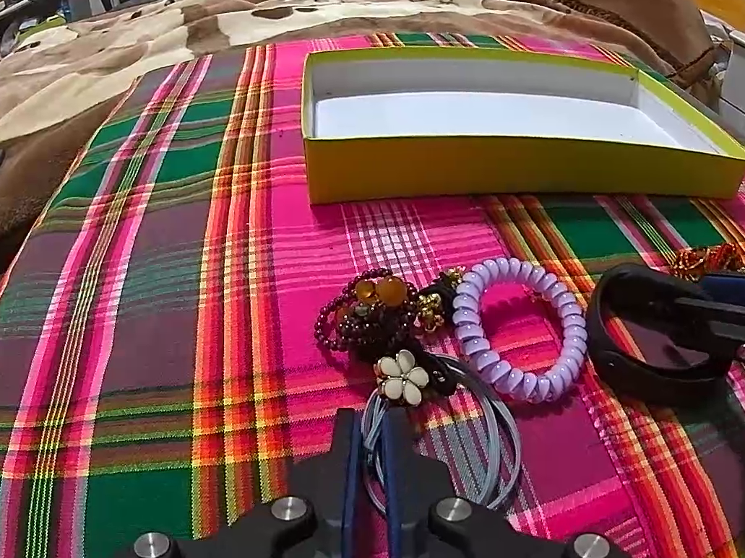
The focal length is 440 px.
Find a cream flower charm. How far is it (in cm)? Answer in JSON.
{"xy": [401, 380], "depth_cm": 13.1}
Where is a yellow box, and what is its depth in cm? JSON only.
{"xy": [413, 119], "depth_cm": 26.1}
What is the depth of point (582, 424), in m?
0.128
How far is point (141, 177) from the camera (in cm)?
22.7
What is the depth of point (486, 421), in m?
0.129
